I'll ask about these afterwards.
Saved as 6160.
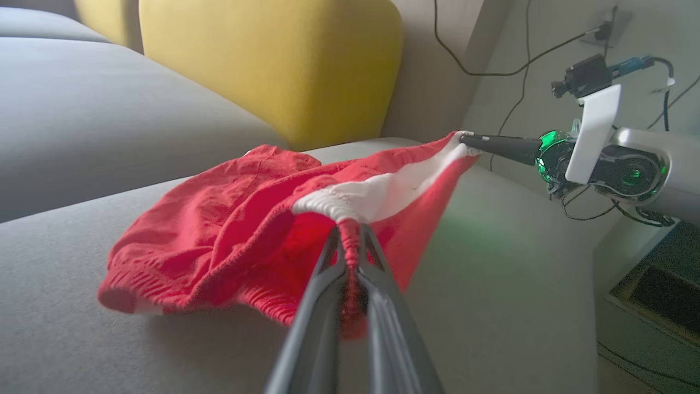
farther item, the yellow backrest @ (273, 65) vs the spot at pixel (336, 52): yellow backrest @ (273, 65)
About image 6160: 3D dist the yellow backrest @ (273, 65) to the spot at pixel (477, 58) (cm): 55.7
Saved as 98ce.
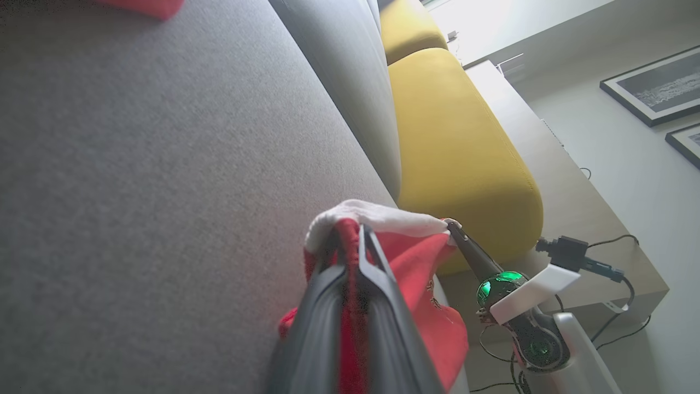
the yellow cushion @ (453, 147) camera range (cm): 76.9
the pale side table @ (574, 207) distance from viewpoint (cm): 81.6
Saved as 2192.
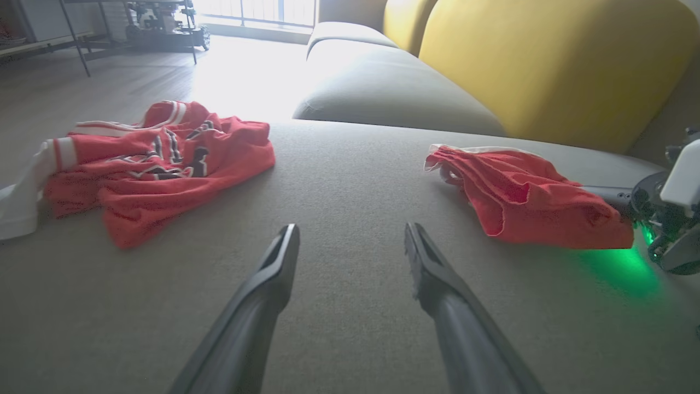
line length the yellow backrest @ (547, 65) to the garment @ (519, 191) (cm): 58.2
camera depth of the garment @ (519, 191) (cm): 22.1
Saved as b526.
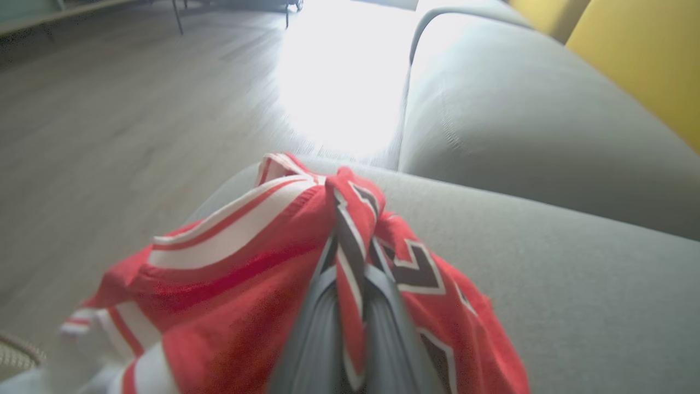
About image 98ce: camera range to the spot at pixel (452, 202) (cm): 67.5
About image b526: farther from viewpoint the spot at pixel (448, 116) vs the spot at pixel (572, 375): spot at pixel (448, 116)
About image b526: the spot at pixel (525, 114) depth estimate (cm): 46.8
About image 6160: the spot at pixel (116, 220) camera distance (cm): 24.4
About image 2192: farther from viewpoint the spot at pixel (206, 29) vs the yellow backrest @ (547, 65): spot at pixel (206, 29)
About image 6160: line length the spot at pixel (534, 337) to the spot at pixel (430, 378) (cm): 26.1
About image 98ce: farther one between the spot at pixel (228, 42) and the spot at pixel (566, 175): spot at pixel (566, 175)
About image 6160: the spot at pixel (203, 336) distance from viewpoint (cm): 17.3
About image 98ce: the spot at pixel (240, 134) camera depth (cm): 14.6
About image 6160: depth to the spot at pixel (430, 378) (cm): 5.2
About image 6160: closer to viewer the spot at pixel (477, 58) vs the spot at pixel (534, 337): spot at pixel (534, 337)
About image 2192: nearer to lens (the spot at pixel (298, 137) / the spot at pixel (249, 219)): spot at pixel (249, 219)
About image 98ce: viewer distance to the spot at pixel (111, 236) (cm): 8.2
